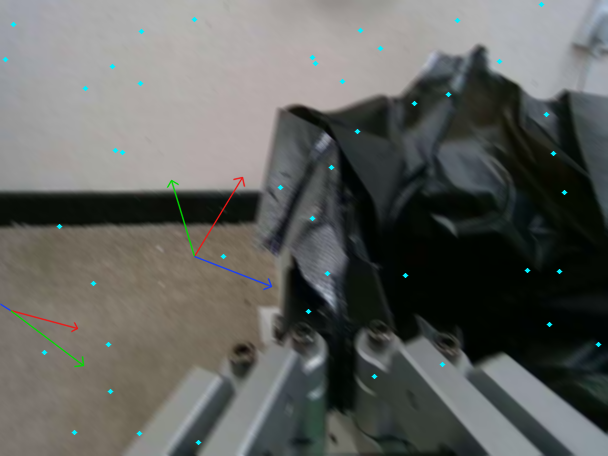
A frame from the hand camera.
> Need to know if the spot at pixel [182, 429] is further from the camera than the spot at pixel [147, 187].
no
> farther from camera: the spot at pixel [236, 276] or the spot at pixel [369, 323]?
Comparing the spot at pixel [369, 323] and the spot at pixel [236, 276], the more distant object is the spot at pixel [236, 276].
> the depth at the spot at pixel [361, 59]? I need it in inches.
Looking through the camera, the spot at pixel [361, 59] is about 19.9 in away.
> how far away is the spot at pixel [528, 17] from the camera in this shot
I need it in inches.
The image puts the spot at pixel [528, 17] at a depth of 20.2 in.
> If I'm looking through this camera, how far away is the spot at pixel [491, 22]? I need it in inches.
The camera is separated from the spot at pixel [491, 22] by 20.0 in.
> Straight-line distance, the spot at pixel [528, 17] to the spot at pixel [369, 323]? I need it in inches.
Taking depth into account, the spot at pixel [528, 17] and the spot at pixel [369, 323] are 23.5 in apart.
